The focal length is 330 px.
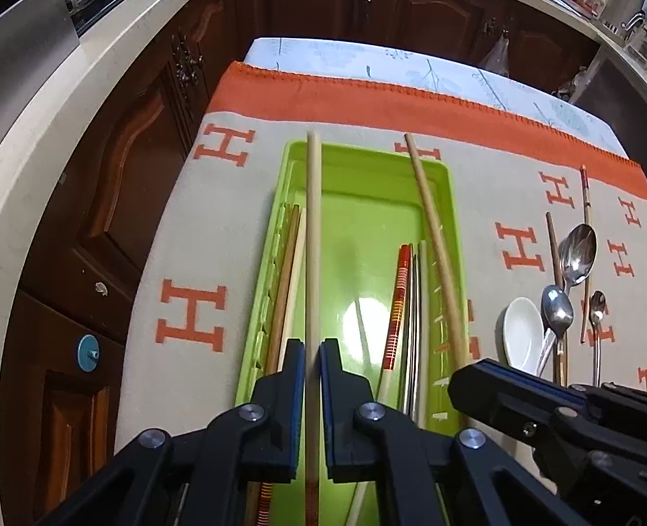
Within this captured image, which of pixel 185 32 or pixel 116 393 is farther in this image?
pixel 185 32

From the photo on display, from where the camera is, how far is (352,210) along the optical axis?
24.5 cm

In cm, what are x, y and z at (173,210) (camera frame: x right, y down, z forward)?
(-11.5, -4.0, 22.9)

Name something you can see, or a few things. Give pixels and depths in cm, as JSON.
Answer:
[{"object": "green tray", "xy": [443, 176], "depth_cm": 22.0}, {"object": "cloth", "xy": [196, 313], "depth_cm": 20.1}, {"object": "pale chopstick", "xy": [312, 223], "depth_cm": 13.3}]

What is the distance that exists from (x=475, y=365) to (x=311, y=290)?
7.1cm

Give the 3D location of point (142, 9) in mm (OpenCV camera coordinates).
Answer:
(-201, -285, 239)

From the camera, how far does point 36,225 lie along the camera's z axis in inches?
6.09

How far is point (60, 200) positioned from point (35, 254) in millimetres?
51

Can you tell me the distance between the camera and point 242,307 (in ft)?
0.680

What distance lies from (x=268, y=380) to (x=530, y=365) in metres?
0.205

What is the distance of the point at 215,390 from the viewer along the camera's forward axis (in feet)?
0.594

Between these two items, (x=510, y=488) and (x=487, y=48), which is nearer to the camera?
(x=510, y=488)

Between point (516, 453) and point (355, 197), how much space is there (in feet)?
0.758

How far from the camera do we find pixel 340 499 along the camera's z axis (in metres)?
0.158

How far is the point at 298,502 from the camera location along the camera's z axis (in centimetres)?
15.4

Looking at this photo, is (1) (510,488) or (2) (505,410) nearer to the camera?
(1) (510,488)

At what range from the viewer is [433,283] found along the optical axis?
0.696ft

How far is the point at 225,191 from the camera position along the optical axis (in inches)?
9.55
